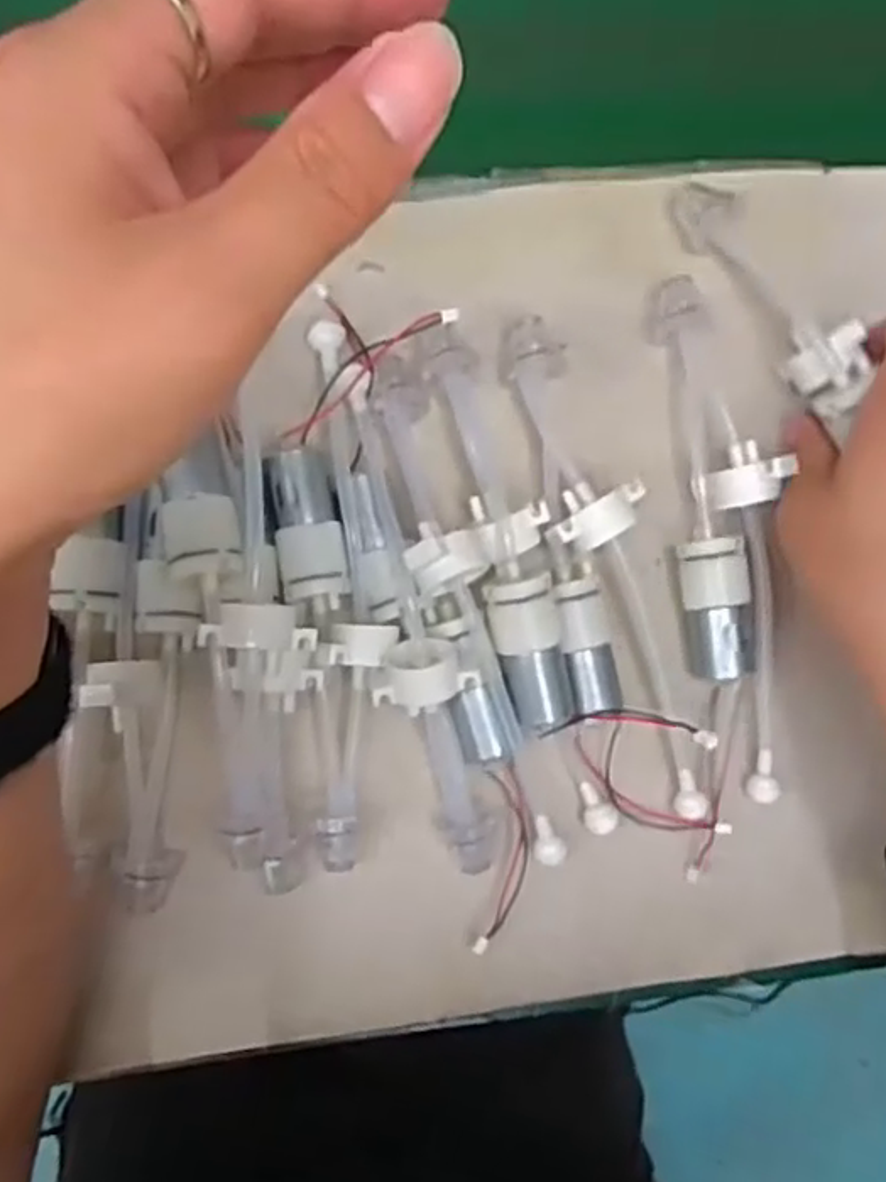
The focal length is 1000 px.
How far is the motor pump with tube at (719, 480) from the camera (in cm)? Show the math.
Edge pixels: (679, 274), (725, 686)
Real size ~ 16.7 cm
Apparent size = sqrt((725 - 679)**2 + (686 - 274)**2) = 415 px
Depth = focal length * real size / apparent size = 1000 * 16.7 / 415 = 40.2 cm
